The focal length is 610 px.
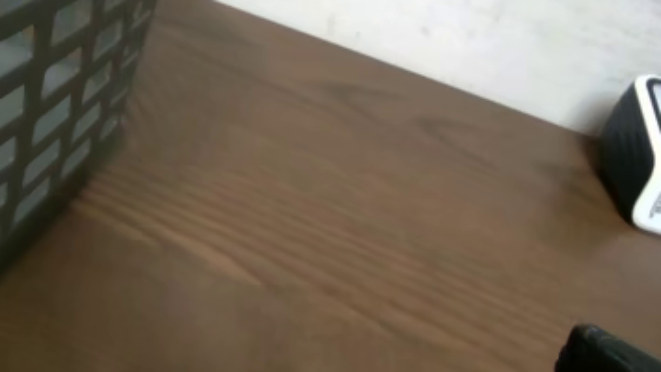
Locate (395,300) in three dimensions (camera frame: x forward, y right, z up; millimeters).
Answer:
(361, 36, -65)

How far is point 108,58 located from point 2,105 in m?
0.069

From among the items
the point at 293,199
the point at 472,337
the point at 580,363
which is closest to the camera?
the point at 580,363

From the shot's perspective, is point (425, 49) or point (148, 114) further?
point (425, 49)

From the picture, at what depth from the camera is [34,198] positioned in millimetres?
260

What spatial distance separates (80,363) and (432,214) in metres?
0.261

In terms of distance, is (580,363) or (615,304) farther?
(615,304)

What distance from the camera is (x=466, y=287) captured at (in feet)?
1.284

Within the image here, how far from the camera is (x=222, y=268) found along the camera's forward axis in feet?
1.092

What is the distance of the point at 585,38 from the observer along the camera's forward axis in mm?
587

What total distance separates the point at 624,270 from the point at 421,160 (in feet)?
0.539

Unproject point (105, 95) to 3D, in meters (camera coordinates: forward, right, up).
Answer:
(0.282, -0.110, 0.044)

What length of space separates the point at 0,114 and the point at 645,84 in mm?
519

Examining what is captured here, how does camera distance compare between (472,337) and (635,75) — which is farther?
(635,75)

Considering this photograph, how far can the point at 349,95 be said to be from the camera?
541mm

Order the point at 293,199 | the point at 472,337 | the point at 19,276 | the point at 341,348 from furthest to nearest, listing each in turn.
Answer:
1. the point at 293,199
2. the point at 472,337
3. the point at 341,348
4. the point at 19,276

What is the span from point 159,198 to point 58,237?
0.219ft

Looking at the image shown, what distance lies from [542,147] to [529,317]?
23.8 centimetres

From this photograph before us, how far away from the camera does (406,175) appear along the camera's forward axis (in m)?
0.469

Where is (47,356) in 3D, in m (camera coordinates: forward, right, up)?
(0.258, -0.124, -0.075)

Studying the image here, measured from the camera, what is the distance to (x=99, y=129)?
0.300 meters

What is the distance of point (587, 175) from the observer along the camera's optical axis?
0.567m

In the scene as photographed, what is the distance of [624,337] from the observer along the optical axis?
1.329 ft
